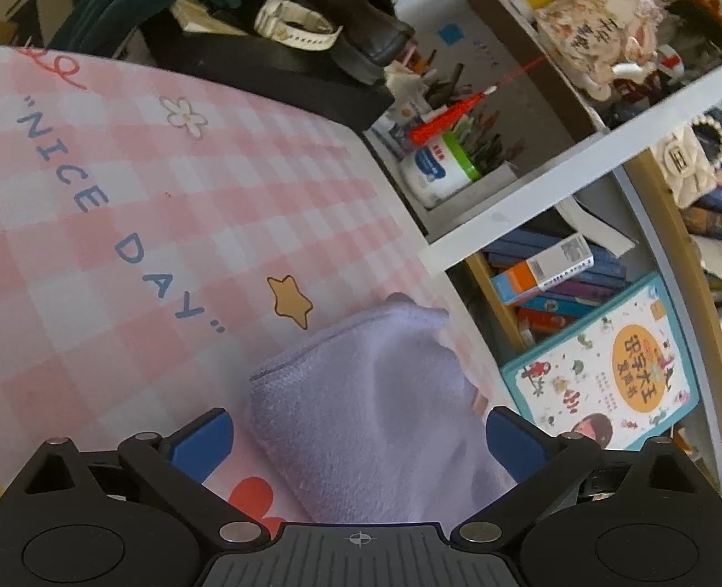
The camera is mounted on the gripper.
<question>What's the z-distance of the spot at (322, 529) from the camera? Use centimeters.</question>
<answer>The depth is 6.0 cm.</answer>
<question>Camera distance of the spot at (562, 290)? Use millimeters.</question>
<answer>568 mm.</answer>
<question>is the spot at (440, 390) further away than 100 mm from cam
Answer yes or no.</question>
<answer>Yes</answer>
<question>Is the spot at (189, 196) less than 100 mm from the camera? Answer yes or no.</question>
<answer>No</answer>
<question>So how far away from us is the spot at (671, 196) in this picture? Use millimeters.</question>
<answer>The depth is 420 mm.</answer>
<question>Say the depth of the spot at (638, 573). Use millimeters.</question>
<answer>It's roughly 40 mm from the lens.</answer>
